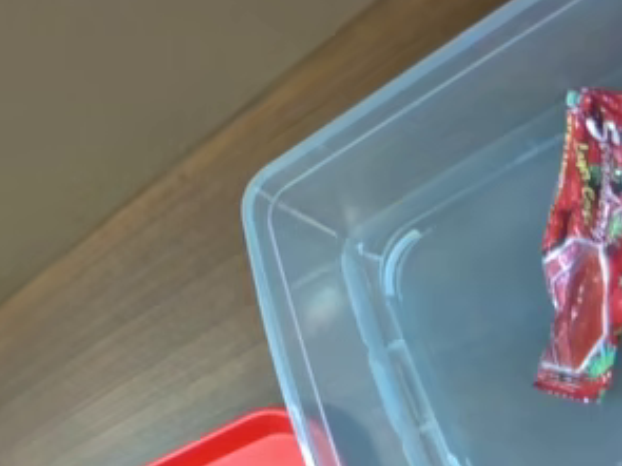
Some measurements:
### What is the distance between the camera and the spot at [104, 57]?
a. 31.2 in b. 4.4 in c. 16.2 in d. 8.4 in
c

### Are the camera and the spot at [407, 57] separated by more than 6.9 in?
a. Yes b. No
a

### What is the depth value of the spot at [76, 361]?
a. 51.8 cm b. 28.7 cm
a

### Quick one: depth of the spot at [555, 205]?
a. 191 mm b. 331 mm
b

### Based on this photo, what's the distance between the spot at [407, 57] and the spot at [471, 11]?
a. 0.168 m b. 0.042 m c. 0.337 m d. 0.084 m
b

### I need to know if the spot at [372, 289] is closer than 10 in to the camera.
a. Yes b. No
b

